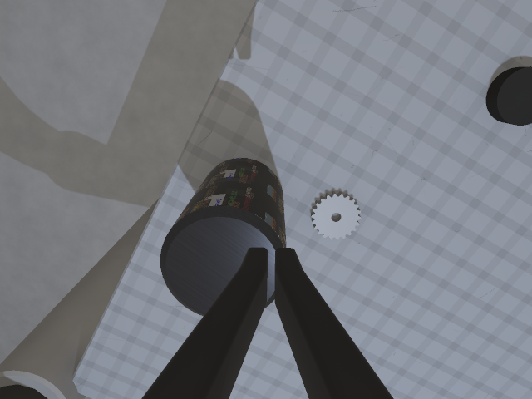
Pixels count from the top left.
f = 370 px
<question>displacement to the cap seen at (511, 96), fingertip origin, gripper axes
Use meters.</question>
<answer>right 0.167, up 0.057 and forward 0.149</answer>
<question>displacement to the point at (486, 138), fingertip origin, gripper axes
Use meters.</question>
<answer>right 0.163, up 0.026 and forward 0.165</answer>
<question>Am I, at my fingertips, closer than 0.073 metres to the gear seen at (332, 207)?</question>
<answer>no</answer>
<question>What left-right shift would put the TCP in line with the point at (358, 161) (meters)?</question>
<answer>right 0.067</answer>
